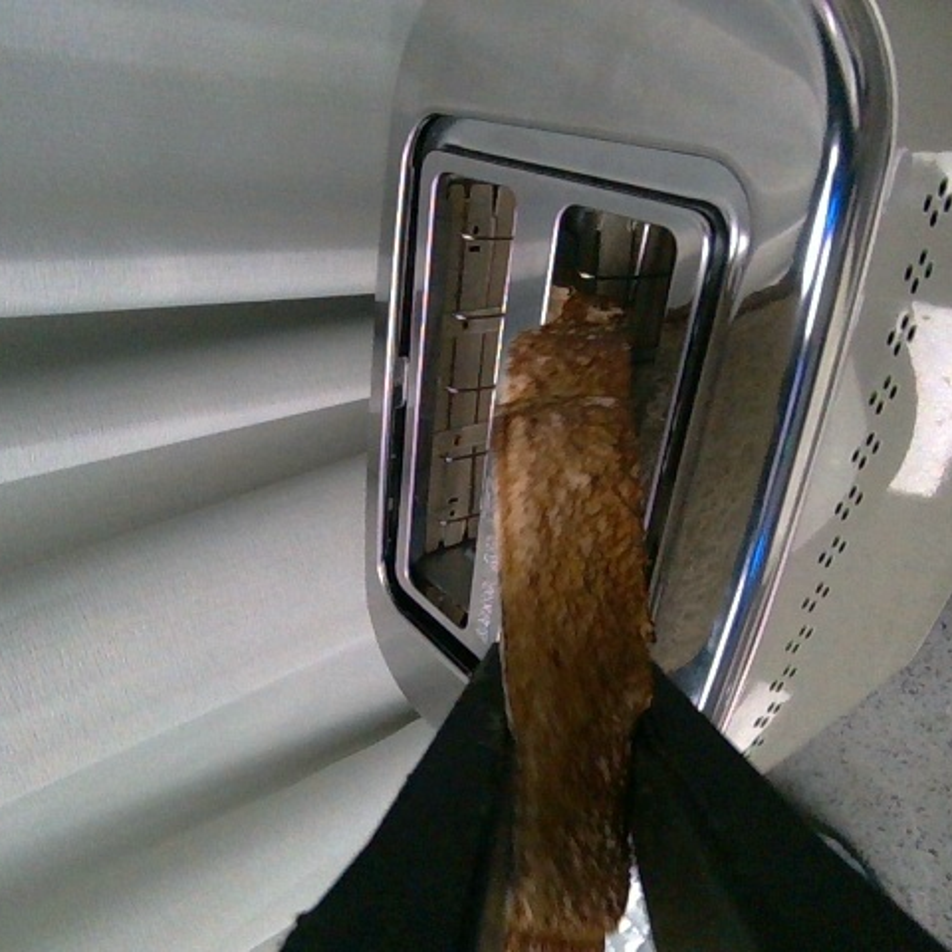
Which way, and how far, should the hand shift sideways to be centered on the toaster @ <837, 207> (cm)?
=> 5.5 cm to the right
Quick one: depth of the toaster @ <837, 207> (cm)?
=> 13.8 cm
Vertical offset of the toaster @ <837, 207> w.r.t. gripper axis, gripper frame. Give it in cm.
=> 4.3 cm up
